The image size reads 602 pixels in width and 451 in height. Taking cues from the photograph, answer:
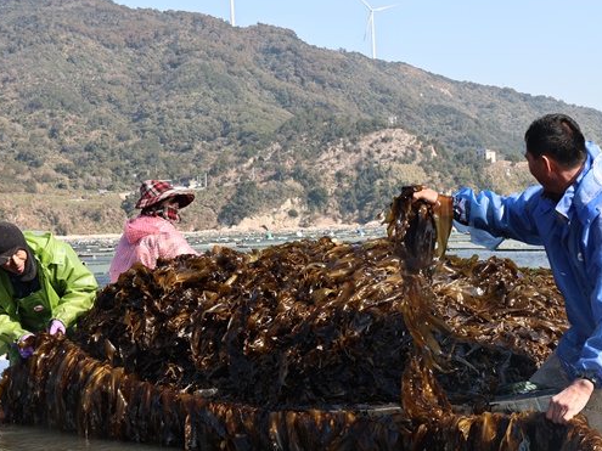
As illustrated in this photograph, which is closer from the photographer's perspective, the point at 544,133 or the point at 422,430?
the point at 544,133

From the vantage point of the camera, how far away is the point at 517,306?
6.45 m

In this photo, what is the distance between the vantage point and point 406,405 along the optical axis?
17.5ft

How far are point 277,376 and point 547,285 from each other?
2.12 meters

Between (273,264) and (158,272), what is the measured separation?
2.94 feet

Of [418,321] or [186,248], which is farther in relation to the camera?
[186,248]

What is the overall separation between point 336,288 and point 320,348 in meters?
0.56

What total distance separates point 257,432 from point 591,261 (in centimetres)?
268

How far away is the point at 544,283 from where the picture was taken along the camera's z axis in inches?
277

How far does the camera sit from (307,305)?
669cm

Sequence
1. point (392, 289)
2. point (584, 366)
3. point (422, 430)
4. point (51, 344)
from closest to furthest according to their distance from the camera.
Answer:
point (584, 366) → point (422, 430) → point (392, 289) → point (51, 344)

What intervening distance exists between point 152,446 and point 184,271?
1.36 meters

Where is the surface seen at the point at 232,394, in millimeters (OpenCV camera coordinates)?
(-455, 1135, 6642)

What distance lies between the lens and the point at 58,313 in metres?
8.00

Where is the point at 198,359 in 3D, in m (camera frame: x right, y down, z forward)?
(-0.71, 0.93, 6.92)

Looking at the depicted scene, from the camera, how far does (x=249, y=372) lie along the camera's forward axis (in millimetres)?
6586

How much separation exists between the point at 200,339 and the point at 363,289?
1.25 metres

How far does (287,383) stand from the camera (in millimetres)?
6335

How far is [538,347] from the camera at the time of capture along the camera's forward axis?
590 cm

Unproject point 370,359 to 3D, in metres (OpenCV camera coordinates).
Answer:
(0.43, 0.83, 6.11)

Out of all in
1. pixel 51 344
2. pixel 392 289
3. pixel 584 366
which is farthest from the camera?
pixel 51 344

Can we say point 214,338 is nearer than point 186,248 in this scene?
Yes

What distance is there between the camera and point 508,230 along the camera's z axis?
5.25 meters
